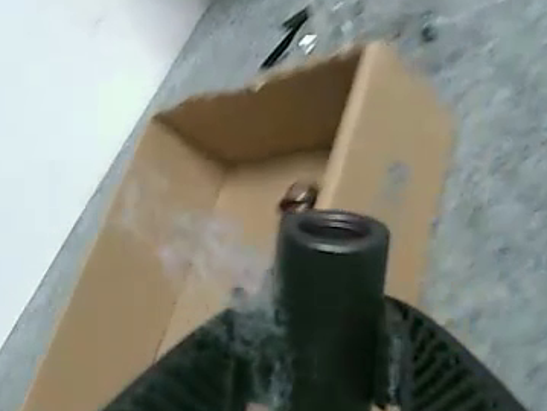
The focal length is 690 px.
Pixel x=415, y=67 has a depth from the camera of 280 mm.
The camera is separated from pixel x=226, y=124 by 310 mm.
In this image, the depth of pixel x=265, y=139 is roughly 310 mm.
